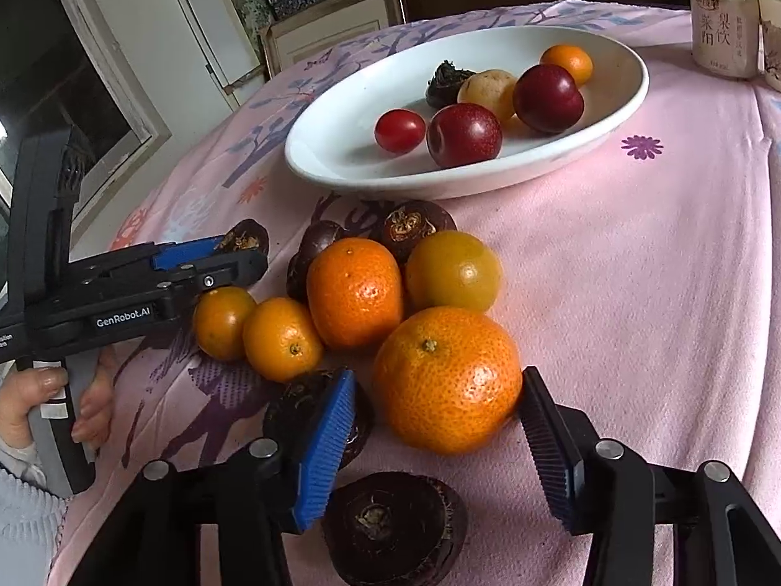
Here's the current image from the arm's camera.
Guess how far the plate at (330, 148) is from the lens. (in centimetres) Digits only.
26.2

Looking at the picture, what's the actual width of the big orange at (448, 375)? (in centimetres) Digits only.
4.1

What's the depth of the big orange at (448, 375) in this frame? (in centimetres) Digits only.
10.0

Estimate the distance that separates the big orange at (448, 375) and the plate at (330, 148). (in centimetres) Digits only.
21.9

